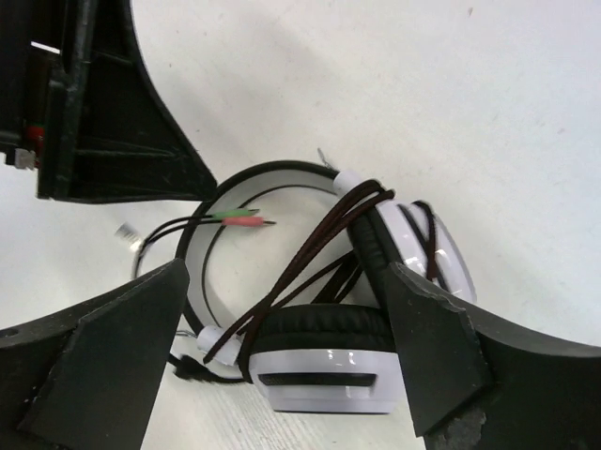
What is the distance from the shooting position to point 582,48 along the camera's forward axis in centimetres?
32.8

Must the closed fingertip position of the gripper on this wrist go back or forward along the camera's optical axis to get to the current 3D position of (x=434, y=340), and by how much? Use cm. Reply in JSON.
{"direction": "back", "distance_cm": 5.1}

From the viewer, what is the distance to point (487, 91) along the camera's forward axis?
32.8 centimetres

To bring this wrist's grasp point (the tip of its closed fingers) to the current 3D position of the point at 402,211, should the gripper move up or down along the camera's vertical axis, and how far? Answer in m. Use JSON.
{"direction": "up", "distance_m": 0.028}

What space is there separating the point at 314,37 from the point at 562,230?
0.950 feet

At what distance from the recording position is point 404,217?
0.21 metres

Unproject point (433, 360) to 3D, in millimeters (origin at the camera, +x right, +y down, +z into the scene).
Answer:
(36, 35, 99)

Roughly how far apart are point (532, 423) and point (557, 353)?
0.01 meters

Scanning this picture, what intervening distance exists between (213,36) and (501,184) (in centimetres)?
32.7

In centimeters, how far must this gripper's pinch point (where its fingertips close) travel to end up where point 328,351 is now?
5.7

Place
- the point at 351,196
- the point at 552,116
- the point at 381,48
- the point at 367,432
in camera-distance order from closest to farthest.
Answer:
the point at 351,196 < the point at 367,432 < the point at 552,116 < the point at 381,48

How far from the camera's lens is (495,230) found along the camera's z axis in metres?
0.29

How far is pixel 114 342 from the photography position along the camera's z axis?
0.09 metres

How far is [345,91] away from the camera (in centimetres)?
34.9

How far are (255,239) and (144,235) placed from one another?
104 mm

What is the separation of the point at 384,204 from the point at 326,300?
97 millimetres

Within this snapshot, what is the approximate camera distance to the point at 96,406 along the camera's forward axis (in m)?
0.09

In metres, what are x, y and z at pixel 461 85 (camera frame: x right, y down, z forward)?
(0.147, -0.133, 0.333)

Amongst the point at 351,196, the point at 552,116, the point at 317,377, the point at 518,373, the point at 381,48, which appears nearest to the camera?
the point at 518,373

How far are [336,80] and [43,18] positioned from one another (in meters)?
0.26

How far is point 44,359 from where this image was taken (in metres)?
0.07

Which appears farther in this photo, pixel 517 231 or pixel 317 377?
pixel 517 231

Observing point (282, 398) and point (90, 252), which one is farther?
point (90, 252)

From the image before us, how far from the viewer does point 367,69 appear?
1.161ft

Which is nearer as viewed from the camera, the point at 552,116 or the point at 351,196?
the point at 351,196

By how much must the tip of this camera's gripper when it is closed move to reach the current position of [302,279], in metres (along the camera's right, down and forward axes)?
(0.008, 0.023, 0.145)

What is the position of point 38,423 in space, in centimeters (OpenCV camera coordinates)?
(-4.9, 3.6, 6.8)
